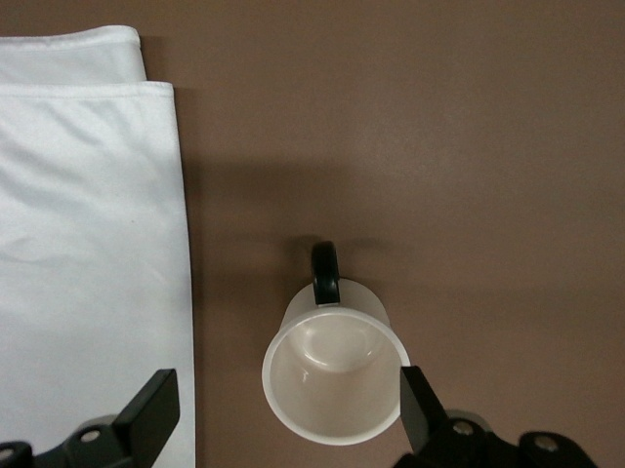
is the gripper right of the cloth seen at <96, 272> yes
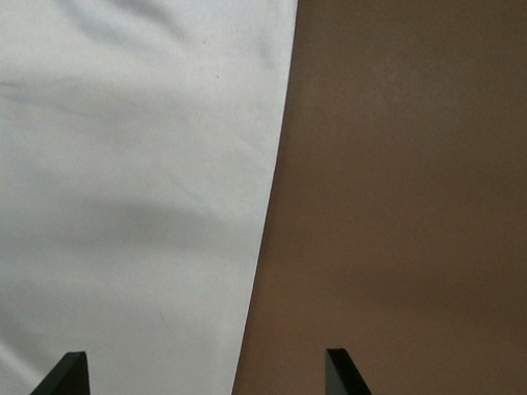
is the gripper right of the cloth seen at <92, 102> yes
